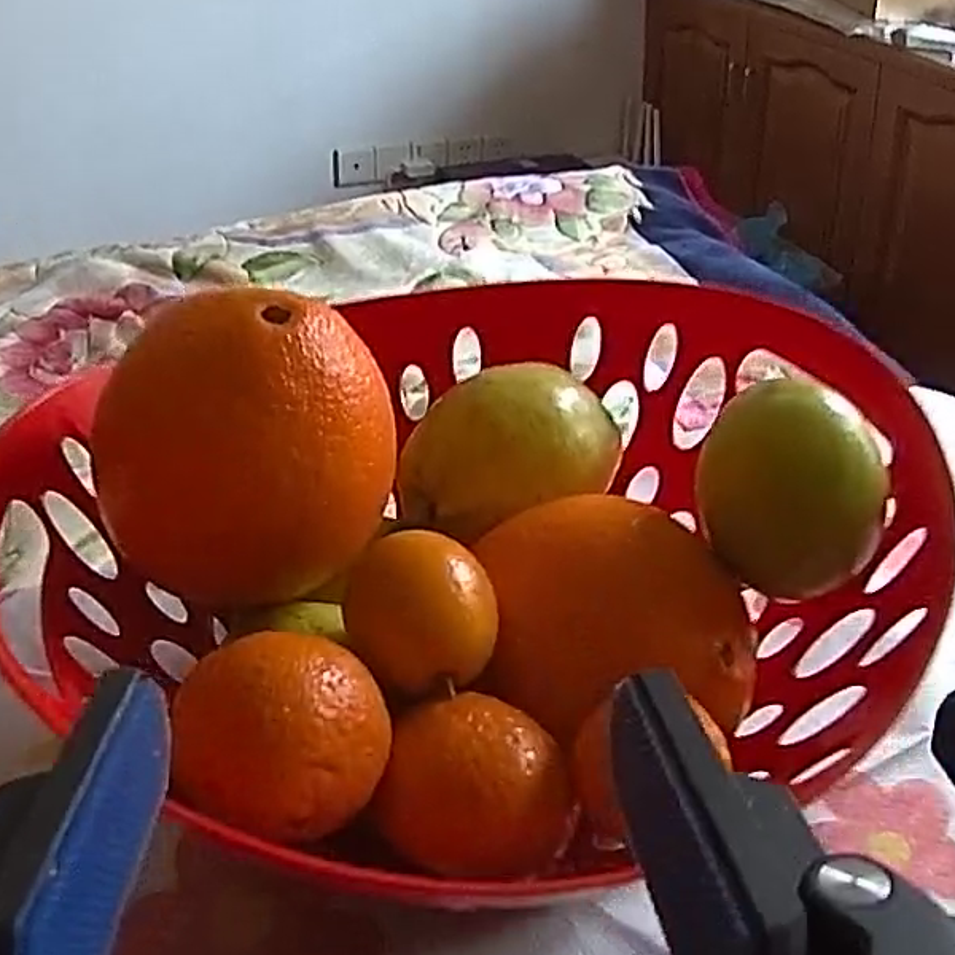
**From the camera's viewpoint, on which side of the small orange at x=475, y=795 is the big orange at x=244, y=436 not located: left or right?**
right

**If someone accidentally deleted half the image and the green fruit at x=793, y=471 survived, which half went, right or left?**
left

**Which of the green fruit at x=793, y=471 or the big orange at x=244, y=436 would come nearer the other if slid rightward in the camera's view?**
the big orange

